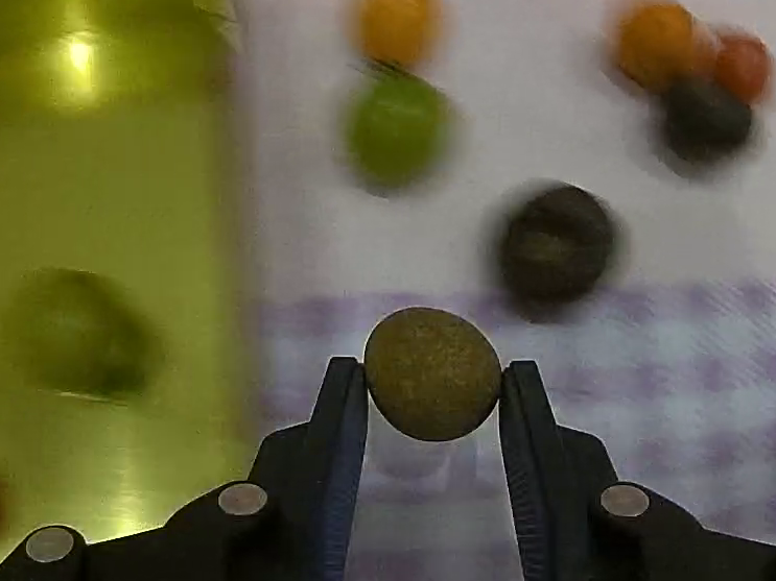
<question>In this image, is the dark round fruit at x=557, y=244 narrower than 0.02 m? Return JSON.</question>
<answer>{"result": false}</answer>
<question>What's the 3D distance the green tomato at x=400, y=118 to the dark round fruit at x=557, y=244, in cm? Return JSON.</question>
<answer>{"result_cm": 6.0}</answer>
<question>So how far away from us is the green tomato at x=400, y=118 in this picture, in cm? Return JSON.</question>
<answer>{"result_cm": 19.5}</answer>
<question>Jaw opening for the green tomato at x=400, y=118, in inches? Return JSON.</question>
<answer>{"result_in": 1.2}</answer>
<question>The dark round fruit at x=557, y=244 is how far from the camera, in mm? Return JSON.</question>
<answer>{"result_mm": 186}</answer>
